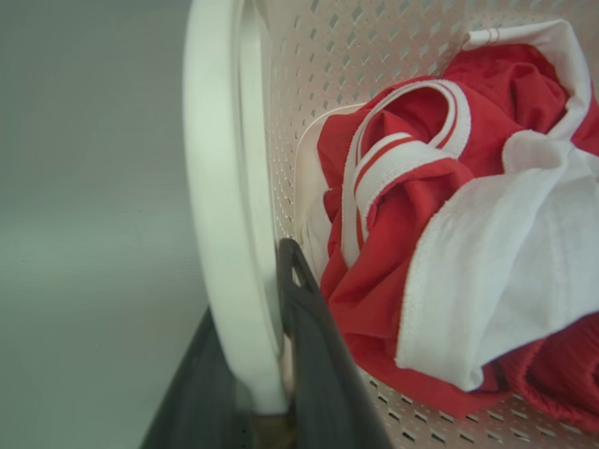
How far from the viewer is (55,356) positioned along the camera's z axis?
30.0 cm

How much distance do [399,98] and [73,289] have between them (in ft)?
1.20

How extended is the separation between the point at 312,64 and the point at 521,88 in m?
0.12

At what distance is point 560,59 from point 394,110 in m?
0.11

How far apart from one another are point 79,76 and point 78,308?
281mm

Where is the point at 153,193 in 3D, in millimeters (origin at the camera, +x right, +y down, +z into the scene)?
(-154, -34, 308)

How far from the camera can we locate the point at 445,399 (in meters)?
0.14

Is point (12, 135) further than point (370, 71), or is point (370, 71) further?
point (12, 135)

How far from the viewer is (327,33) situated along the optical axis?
0.18 metres

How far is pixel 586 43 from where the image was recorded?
7.18 inches

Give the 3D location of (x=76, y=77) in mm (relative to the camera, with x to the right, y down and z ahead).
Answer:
(-271, -181, 342)

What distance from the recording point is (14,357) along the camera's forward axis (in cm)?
29.4

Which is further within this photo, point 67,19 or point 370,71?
point 67,19

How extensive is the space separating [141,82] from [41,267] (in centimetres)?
25.1

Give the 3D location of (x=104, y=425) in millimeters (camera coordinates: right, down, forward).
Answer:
(-200, 208, 276)

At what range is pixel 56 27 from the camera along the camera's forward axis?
1.117ft

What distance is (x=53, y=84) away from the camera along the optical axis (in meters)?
0.34

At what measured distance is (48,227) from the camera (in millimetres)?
319

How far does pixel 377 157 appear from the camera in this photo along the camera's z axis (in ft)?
0.44

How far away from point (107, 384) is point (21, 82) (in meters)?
0.37

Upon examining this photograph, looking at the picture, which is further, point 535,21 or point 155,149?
point 155,149
